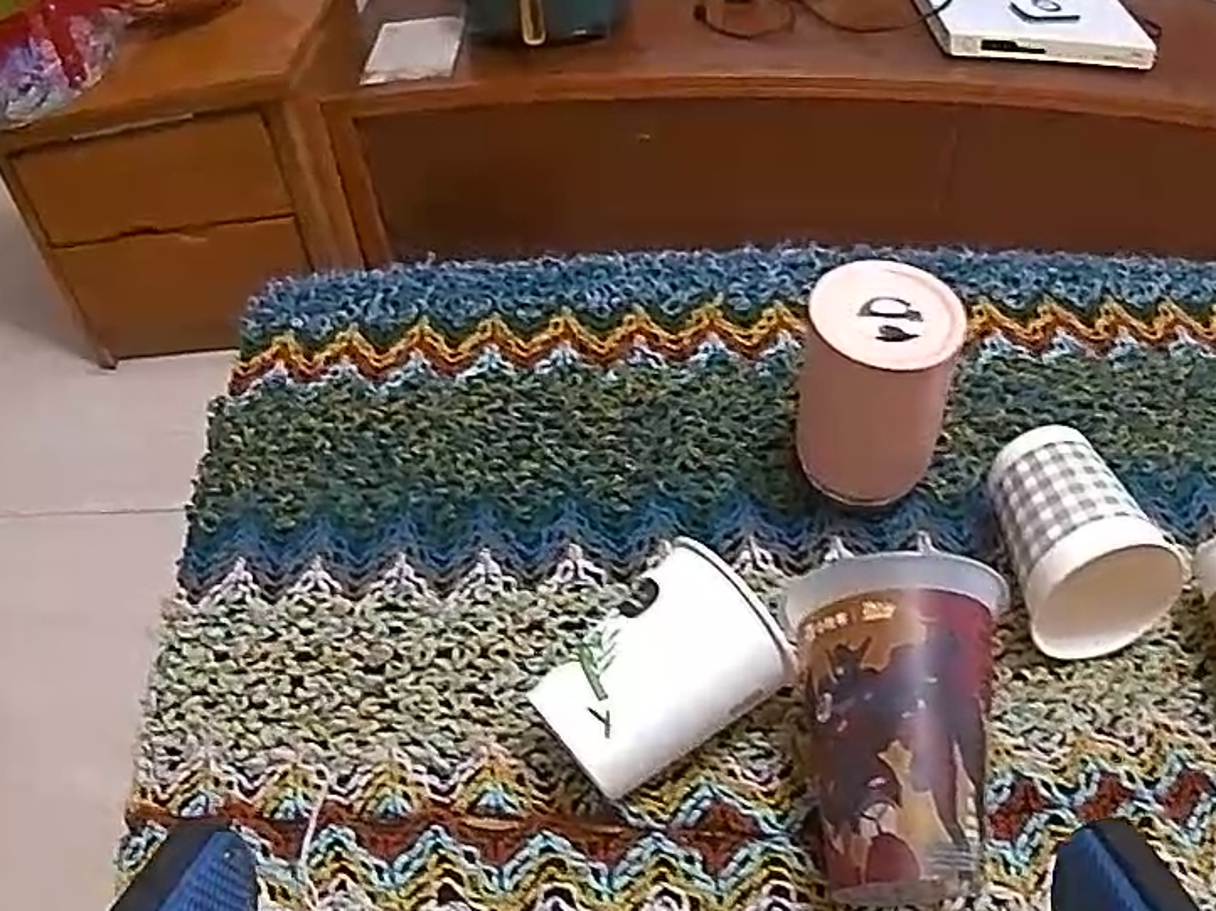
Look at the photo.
- If a divider is placed between the white cup at pixel x=691, y=652 and the glossy printed cup at pixel x=896, y=637, on which side of it in the image does the white cup at pixel x=691, y=652 end up, left or right?
Options: left | right
- left
- Which way would a fan aimed from the white cup at pixel x=691, y=652 at the glossy printed cup at pixel x=896, y=637 push the air, right or left as seen by the camera?
Options: left | right
- right
